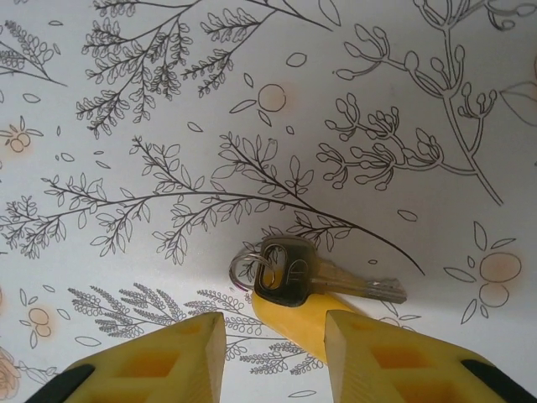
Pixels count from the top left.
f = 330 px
[request] After a vertical flip (top swapped with bottom), which half of the image would the wallpaper at pixel x=178, y=132 be in, left or right?
[reply] left
[request] Panning a tight window horizontally from the key at pixel x=306, y=274 toward the wallpaper at pixel x=178, y=132: is that a pan to the left or right?
[reply] left
[request] If this photo were rotated 180 degrees, which would then sit nearer the top edge, the key at pixel x=306, y=274 or the wallpaper at pixel x=178, y=132?
[reply] the key
